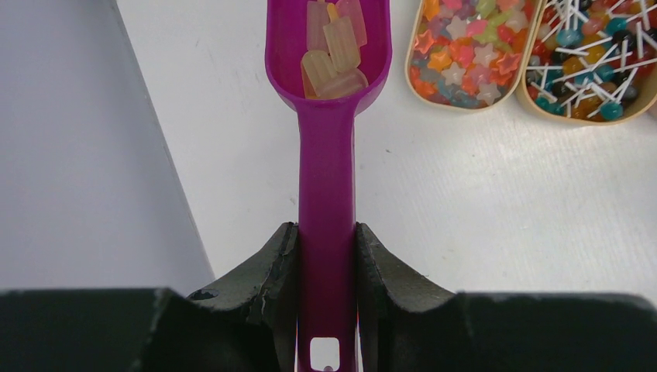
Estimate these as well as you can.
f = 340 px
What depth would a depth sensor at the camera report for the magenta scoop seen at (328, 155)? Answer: Maybe 13.2 cm.
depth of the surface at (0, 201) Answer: 34.2 cm.
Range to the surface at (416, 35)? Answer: About 32.2 cm from the camera.
